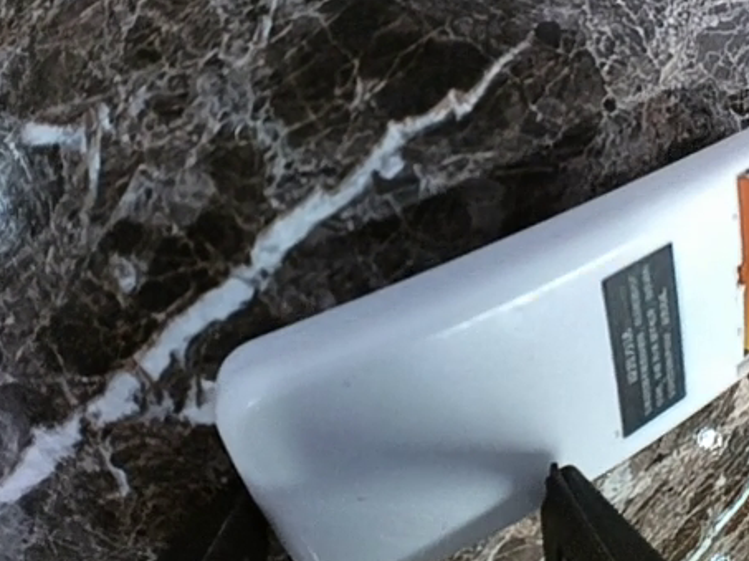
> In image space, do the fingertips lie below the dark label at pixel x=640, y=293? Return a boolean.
True.
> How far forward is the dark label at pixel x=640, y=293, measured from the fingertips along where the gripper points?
Around 0.015 meters to go.
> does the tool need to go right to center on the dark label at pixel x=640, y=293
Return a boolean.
true
